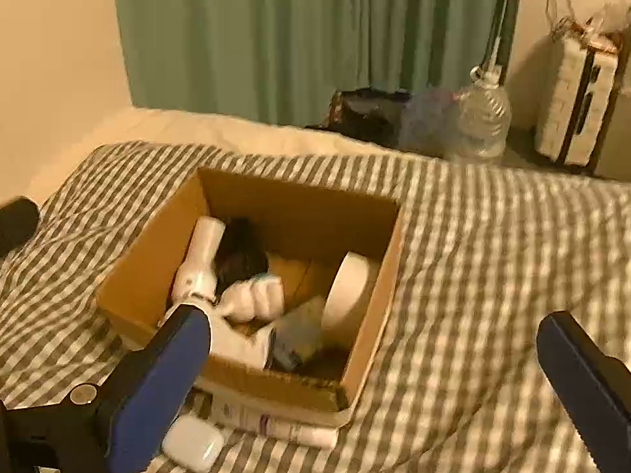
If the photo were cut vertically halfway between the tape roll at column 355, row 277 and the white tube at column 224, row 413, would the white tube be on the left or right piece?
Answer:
Left.
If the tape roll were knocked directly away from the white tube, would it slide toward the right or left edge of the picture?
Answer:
Right.
